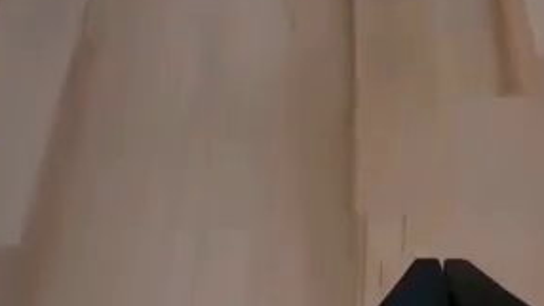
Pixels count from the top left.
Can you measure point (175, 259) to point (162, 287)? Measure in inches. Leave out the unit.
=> 0.5
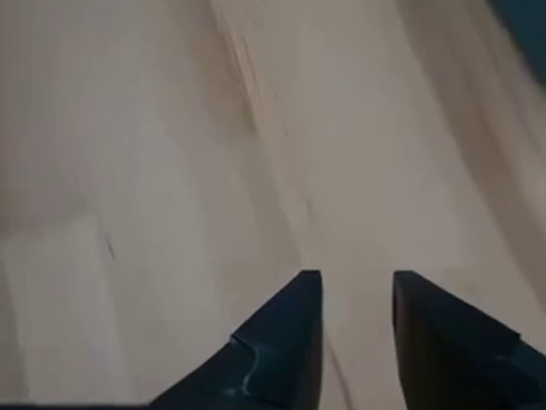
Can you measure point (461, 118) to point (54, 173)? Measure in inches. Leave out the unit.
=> 9.0
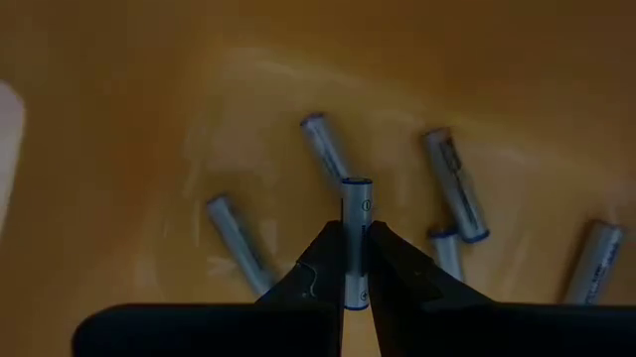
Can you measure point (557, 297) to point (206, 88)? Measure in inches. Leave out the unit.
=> 6.2
